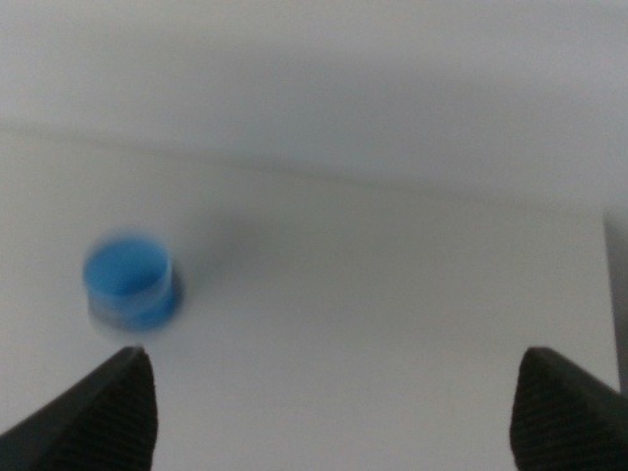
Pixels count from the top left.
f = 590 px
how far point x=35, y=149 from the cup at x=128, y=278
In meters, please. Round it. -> 0.25
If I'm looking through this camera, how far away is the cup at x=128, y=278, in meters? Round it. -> 0.51
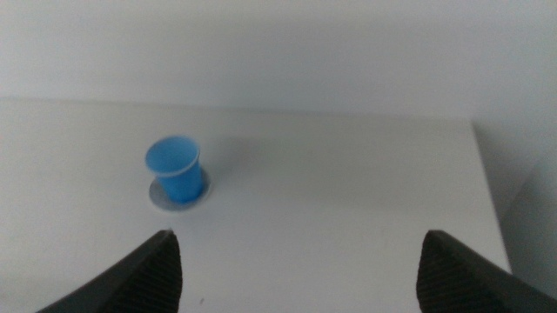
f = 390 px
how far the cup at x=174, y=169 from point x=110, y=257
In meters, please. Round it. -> 0.14
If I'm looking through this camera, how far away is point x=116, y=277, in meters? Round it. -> 0.09
